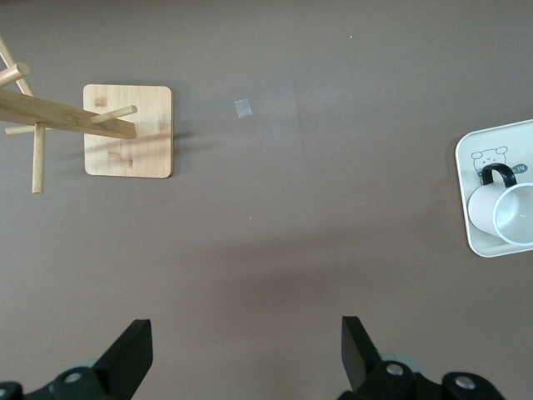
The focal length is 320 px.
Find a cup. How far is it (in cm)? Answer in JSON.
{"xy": [508, 218], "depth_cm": 54.7}
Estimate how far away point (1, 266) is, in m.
0.628
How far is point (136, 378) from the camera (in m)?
0.134
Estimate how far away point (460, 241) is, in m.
0.566
